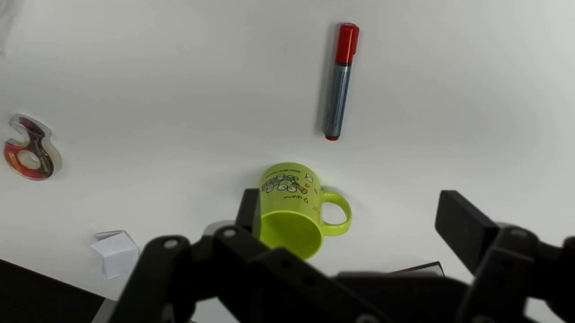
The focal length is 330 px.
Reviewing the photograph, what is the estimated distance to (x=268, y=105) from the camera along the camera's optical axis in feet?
1.276

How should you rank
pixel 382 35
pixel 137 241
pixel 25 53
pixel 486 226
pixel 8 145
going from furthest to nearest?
pixel 137 241 → pixel 8 145 → pixel 25 53 → pixel 382 35 → pixel 486 226

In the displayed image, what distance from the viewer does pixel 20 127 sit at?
0.426m

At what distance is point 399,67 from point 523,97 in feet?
0.475

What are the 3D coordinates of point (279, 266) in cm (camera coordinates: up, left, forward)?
(-2.9, 0.3, 9.1)

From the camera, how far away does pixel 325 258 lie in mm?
532

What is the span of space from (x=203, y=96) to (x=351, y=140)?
0.186m

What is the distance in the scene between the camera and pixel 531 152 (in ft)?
1.327

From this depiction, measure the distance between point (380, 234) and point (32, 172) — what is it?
508 millimetres

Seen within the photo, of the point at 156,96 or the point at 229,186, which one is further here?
the point at 229,186

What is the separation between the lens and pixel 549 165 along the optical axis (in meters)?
0.413

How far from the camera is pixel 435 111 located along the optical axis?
38.1 cm

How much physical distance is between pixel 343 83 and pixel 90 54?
28.3 centimetres

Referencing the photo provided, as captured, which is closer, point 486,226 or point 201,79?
point 486,226

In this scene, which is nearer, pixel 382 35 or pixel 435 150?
pixel 382 35

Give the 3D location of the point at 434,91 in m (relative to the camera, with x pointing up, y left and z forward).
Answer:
(0.080, -0.163, 0.369)

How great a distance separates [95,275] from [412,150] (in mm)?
577

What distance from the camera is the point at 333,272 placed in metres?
0.552

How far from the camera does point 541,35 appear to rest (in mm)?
330

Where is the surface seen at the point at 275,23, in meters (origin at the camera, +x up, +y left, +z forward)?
(0.144, 0.014, 0.339)

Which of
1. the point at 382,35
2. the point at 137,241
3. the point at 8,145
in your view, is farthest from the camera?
the point at 137,241

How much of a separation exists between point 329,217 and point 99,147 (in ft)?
1.080

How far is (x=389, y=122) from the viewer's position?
39.3cm
